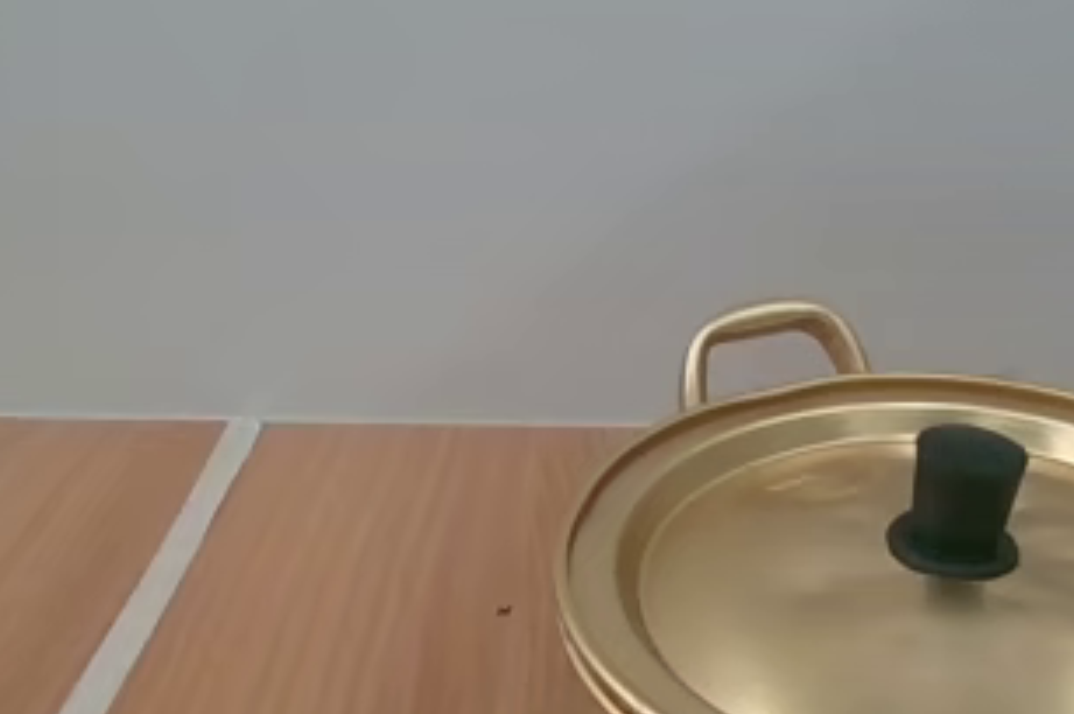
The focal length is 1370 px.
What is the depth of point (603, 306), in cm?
47.4
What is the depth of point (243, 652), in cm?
37.6
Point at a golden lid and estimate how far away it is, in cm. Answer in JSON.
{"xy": [802, 610], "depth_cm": 27.4}
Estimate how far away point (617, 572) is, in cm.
28.7
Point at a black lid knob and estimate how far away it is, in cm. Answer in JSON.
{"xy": [949, 533], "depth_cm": 27.6}
